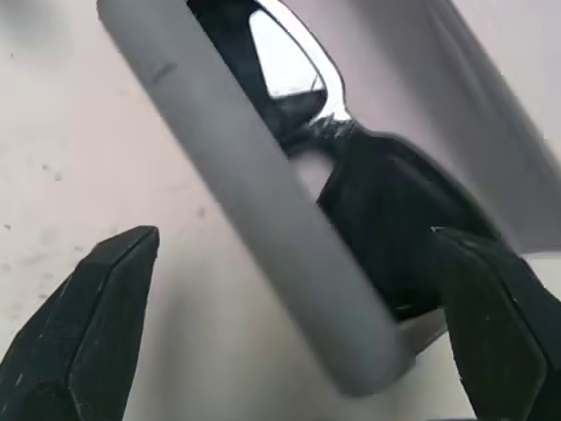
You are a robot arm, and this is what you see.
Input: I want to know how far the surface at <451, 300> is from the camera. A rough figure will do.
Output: That's 5 in.
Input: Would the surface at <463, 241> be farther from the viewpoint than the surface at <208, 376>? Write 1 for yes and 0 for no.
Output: 0
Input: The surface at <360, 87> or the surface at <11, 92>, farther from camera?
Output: The surface at <360, 87>.
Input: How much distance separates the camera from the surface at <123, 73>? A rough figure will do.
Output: Approximately 7 in.
